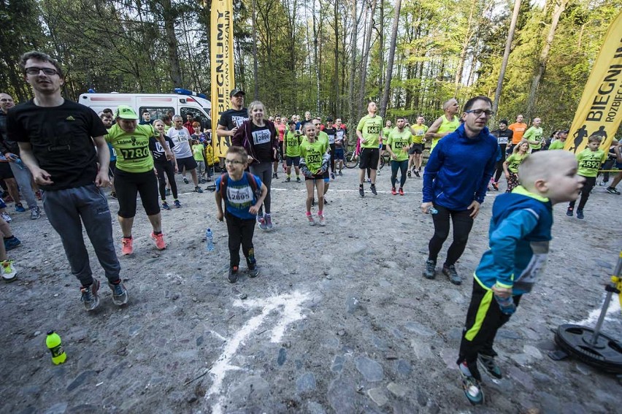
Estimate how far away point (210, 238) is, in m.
4.348
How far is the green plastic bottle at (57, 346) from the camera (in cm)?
226.2
